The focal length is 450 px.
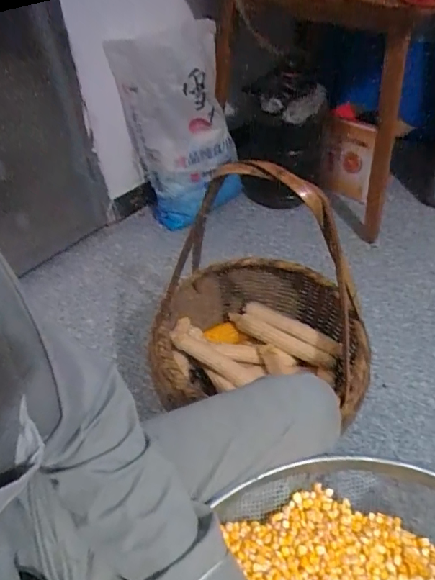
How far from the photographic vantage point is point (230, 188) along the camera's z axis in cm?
142.4

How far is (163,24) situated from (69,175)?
1.712ft

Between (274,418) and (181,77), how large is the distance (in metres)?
0.864

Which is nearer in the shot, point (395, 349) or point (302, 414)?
point (302, 414)

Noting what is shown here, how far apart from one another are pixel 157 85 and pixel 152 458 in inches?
35.94

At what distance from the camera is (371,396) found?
3.387ft

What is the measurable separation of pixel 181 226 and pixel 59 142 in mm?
411

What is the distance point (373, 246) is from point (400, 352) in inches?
14.47

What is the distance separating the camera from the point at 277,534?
48.5 centimetres

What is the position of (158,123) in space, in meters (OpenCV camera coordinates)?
(-0.149, -0.423, 1.139)

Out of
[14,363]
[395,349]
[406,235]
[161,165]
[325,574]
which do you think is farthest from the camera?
[406,235]

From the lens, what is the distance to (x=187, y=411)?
0.496m

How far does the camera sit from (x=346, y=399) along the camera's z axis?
695mm

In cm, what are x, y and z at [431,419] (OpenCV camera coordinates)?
(46.3, 28.2, 97.5)

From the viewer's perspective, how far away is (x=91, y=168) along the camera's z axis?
4.271ft

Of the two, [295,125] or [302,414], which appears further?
[295,125]

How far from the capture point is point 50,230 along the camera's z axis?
4.296 ft

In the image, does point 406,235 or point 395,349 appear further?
point 406,235

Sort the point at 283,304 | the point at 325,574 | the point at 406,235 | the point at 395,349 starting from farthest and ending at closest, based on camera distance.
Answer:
1. the point at 406,235
2. the point at 395,349
3. the point at 283,304
4. the point at 325,574

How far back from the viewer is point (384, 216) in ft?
4.729

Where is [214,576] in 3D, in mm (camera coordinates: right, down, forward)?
(-2, 237, 372)

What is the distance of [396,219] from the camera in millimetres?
1436

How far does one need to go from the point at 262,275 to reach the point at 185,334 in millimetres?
219
